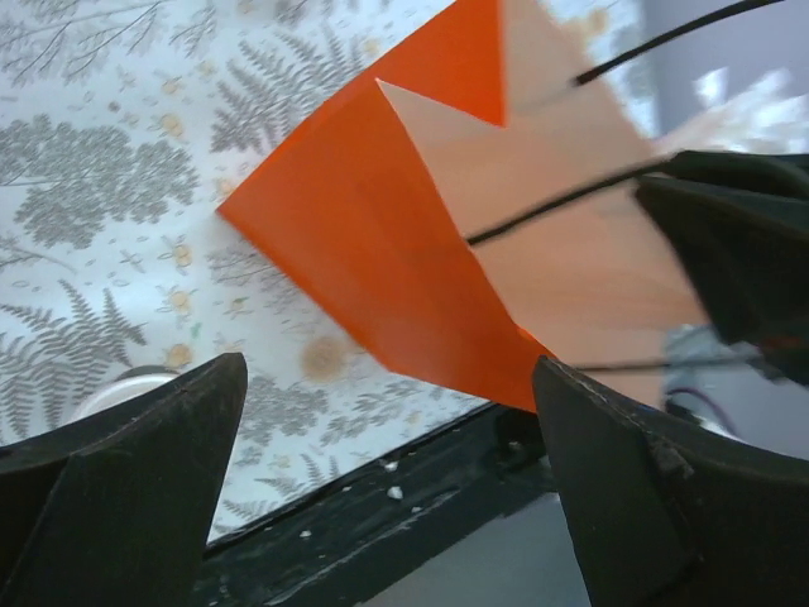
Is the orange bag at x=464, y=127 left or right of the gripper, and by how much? 0.025m to the right.
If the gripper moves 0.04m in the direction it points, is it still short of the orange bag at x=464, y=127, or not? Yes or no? Yes.
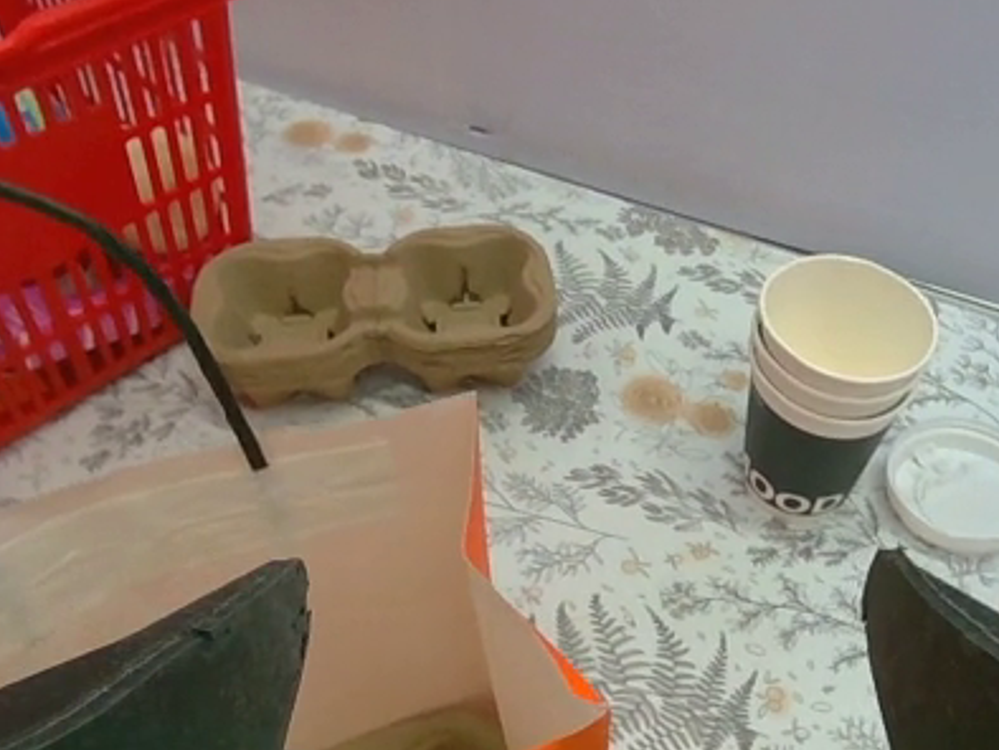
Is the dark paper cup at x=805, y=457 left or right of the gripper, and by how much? 0.113m to the right.
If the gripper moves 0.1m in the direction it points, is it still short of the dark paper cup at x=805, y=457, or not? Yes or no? Yes.
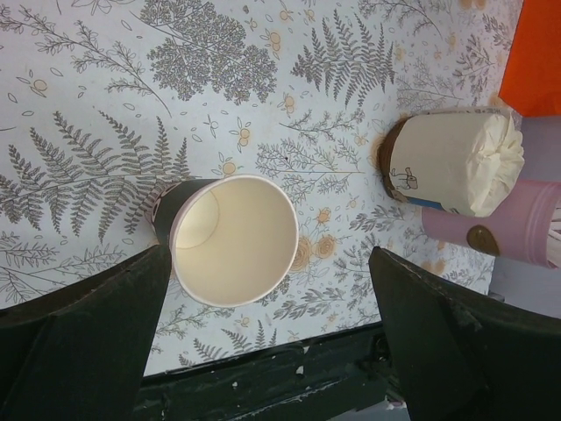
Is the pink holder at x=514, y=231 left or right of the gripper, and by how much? 0.286m to the right.
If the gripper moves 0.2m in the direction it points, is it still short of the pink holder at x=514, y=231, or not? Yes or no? No.
